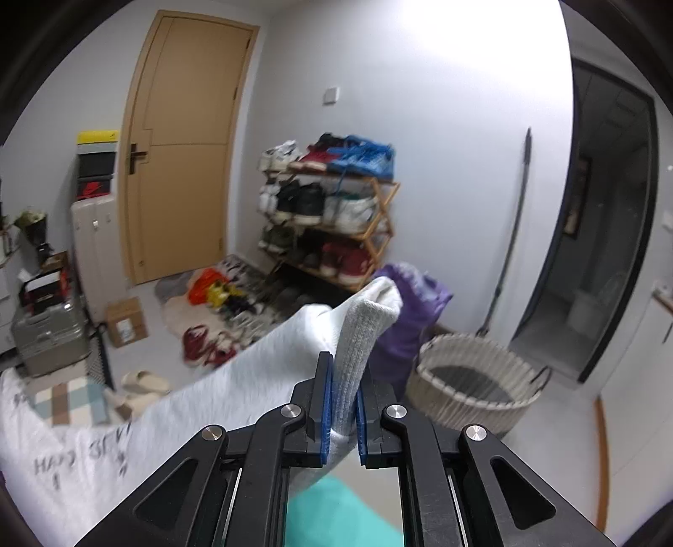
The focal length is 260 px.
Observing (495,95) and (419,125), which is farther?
(419,125)

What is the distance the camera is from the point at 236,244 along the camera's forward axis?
1950mm

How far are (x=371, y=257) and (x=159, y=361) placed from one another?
1.066m

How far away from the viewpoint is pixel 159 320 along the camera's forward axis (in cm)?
119.3

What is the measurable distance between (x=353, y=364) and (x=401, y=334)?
78.8 centimetres

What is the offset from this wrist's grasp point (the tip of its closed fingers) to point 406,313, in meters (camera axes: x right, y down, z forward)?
(0.201, 0.032, 0.706)

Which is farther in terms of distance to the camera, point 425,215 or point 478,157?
point 425,215

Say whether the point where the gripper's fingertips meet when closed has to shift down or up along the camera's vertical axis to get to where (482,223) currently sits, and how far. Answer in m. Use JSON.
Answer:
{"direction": "up", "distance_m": 0.284}

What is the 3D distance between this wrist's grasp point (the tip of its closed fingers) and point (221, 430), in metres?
0.076

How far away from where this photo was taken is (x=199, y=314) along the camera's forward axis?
1.317 m

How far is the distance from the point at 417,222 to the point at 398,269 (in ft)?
0.886

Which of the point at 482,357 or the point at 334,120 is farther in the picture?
the point at 334,120

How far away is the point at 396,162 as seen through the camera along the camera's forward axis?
972 millimetres

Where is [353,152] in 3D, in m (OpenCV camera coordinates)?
(0.030, -0.515, 0.855)

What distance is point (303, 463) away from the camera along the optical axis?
66 mm

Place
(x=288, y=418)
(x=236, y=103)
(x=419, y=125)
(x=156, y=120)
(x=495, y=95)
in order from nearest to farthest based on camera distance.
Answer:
(x=288, y=418)
(x=495, y=95)
(x=419, y=125)
(x=156, y=120)
(x=236, y=103)

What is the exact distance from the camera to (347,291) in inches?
45.18

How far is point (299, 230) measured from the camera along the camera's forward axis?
3.896 feet

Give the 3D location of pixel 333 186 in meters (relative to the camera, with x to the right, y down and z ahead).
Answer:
(-0.046, -0.418, 0.966)

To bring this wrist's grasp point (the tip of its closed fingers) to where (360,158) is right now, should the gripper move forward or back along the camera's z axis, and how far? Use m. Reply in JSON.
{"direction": "forward", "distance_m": 0.711}

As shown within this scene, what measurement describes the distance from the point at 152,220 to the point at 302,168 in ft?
4.095

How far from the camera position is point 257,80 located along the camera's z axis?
4.568 ft

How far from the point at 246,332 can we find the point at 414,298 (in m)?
0.765

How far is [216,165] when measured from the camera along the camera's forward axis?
1.589 m

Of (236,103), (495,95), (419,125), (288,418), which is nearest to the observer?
(288,418)

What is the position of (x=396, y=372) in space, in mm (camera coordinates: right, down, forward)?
(184, 288, 896)

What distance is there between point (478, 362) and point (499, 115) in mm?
903
